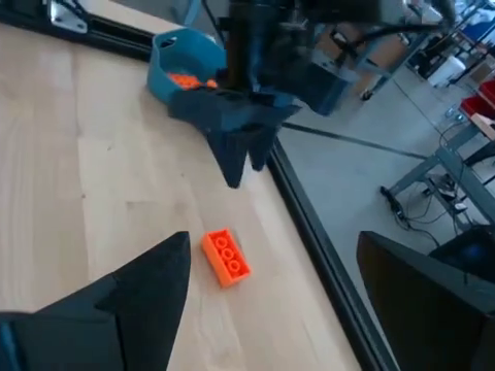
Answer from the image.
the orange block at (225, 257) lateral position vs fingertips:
3.0 centimeters left.
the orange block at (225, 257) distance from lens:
38.1 centimeters.
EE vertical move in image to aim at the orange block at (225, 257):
Down.
